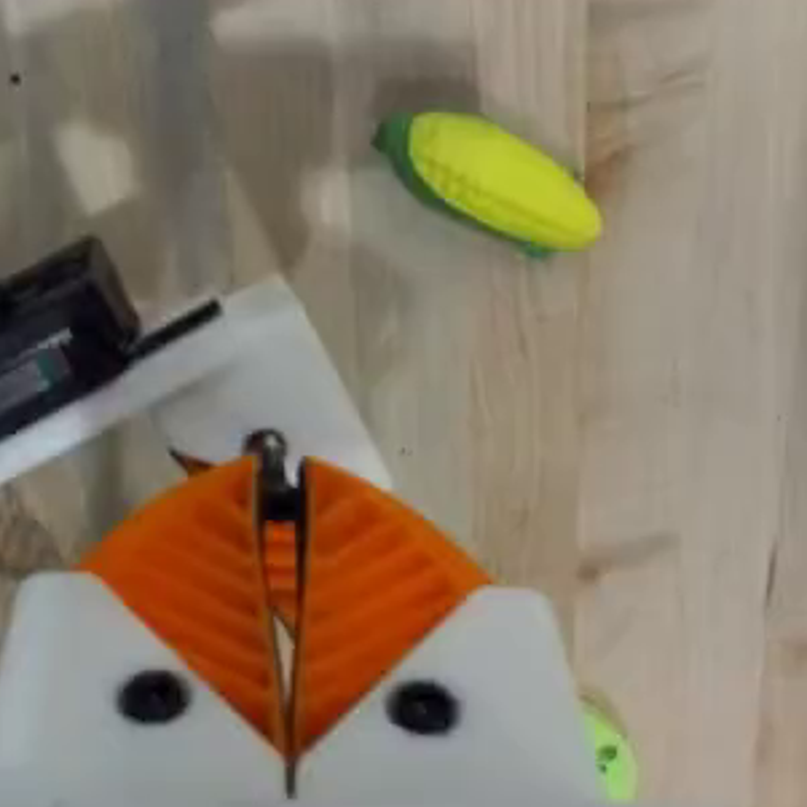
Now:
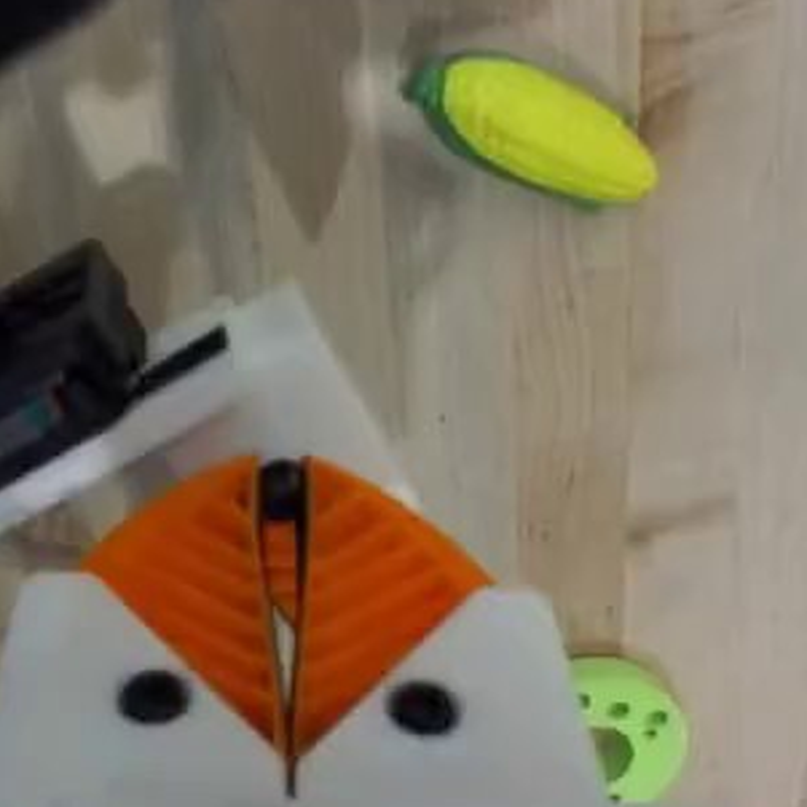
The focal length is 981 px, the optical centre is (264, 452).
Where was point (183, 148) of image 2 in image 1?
[166, 187]
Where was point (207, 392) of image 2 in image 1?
[206, 352]
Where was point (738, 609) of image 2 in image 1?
[682, 647]
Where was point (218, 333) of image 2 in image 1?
[212, 306]
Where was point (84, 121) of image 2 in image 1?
[74, 157]
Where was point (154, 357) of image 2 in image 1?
[149, 329]
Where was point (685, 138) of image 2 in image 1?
[626, 196]
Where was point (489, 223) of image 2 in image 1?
[448, 267]
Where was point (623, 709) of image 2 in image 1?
hidden
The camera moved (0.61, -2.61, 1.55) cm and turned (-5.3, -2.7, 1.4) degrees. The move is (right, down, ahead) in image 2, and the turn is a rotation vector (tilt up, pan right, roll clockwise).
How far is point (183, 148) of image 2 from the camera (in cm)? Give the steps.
Match in image 1: (166, 187)
Lens distortion: small
With the camera's turn undone = (166, 187) rotated by (5.3, 2.7, -1.4) degrees = (203, 90)
Shift in y = 90 - 148 = -58 px
Pixels from centre = 90 - 452 = -362 px
Depth = (focal length × move down - pixels from centre × move ahead) / shift = (981 × (-2.61) - (-362) × 1.55) / (-58) = (-2560.41 - (-561.1)) / (-58) = -1999.31 / (-58) = 34.5 cm
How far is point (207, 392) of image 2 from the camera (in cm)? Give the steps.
Match in image 1: (206, 352)
Lens distortion: small
With the camera's turn undone = (206, 352) rotated by (5.3, 2.7, -1.4) degrees = (248, 260)
Shift in y = 260 - 392 = -132 px
Pixels from centre = 260 - 452 = -192 px
Depth = (focal length × move down - pixels from centre × move ahead) / shift = (981 × (-2.61) - (-192) × 1.55) / (-132) = (-2560.41 - (-297.6)) / (-132) = -2262.81 / (-132) = 17.1 cm
